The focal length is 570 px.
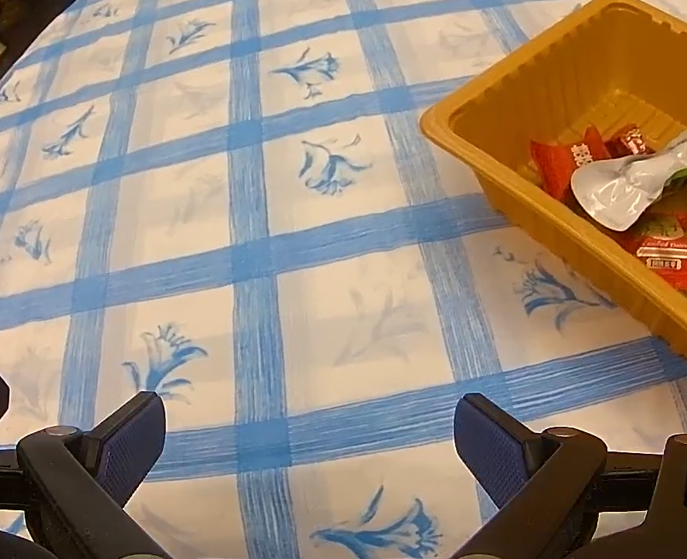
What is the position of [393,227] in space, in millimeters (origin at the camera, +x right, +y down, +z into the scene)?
(30, -31, 342)

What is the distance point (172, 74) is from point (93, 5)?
258mm

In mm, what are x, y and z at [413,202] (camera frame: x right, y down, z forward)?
(43, -47, 350)

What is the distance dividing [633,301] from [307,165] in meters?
0.23

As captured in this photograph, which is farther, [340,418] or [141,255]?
[141,255]

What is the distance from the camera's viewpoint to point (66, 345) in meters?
0.33

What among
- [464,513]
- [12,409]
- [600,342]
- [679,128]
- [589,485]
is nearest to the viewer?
[589,485]

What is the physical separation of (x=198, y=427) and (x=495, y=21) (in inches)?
15.53

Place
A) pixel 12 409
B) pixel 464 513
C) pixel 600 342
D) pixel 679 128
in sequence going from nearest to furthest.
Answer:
pixel 464 513 → pixel 600 342 → pixel 12 409 → pixel 679 128

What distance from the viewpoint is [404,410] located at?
27.8cm

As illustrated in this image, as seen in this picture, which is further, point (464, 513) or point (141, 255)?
point (141, 255)

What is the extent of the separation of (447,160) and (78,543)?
337mm

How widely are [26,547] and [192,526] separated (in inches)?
9.02

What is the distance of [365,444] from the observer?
273 millimetres

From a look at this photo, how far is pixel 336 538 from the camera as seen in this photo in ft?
0.83

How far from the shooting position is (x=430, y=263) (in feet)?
1.06

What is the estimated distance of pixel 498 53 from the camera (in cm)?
42.1

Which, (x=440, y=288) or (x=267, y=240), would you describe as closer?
(x=440, y=288)

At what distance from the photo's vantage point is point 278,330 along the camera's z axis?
317 mm

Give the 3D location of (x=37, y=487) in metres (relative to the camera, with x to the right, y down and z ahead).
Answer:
(-0.044, 0.031, 0.073)

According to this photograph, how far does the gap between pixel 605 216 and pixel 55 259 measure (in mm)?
359

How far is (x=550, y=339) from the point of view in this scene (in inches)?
11.26

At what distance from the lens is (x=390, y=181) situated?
0.36 m
